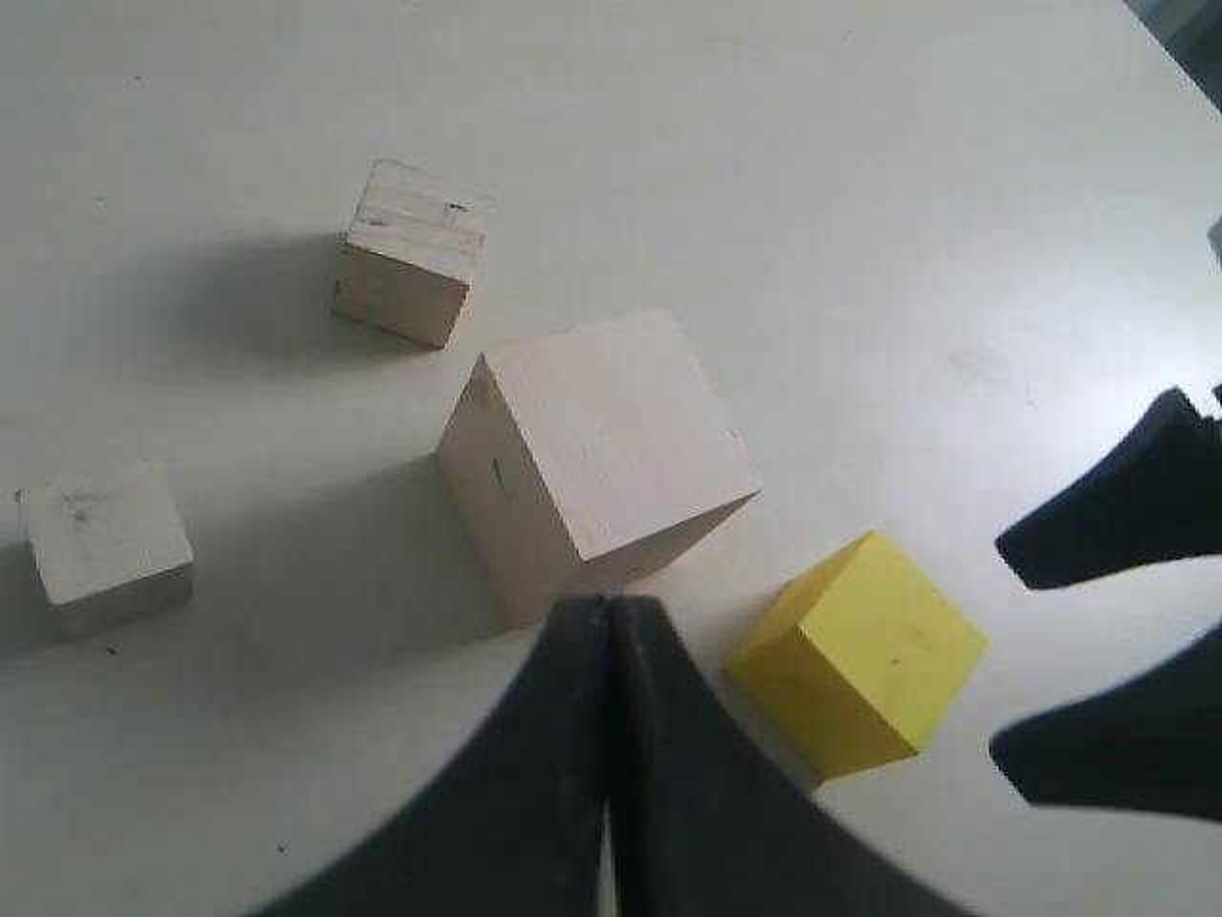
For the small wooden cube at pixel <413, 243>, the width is 4.8 cm.
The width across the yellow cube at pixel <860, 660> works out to 8.2 cm.
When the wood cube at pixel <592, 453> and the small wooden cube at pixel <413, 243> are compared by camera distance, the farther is the small wooden cube.
